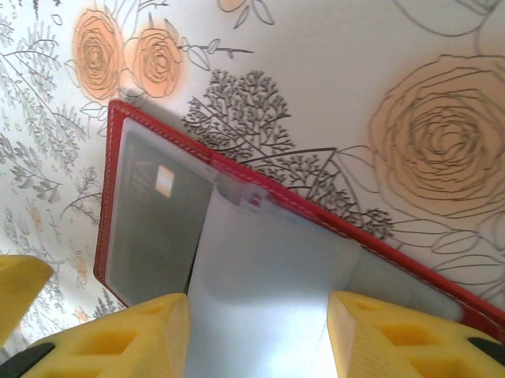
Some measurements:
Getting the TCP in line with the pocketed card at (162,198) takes 0.040 m to the left and 0.012 m up.
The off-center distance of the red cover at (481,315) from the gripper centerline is 0.056 m to the right.
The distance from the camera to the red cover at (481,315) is 0.077 m.
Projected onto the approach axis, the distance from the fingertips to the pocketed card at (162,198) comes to 0.048 m.
